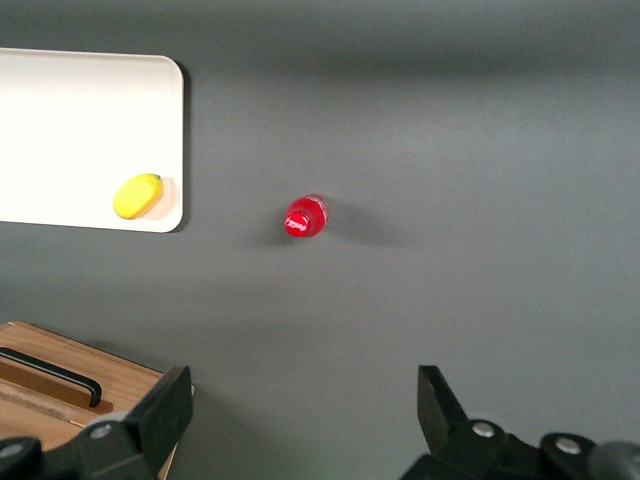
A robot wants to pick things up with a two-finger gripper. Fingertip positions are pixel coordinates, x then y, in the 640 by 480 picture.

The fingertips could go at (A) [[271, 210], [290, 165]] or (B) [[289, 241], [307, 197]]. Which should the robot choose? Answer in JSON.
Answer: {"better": "B", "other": "misses"}

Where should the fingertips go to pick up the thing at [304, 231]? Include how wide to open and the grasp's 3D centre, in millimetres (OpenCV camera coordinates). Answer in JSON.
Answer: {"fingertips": [[296, 249], [314, 193]], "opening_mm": 69, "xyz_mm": [-22, -21, 449]}

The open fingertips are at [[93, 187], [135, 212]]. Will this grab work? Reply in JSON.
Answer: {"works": false, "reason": "finger_hits_object"}

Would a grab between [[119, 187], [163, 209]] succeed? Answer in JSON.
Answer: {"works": true}

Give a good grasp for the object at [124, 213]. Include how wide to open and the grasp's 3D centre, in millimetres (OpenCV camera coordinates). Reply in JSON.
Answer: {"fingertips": [[124, 179], [160, 213]], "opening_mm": 76, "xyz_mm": [-283, -68, 596]}

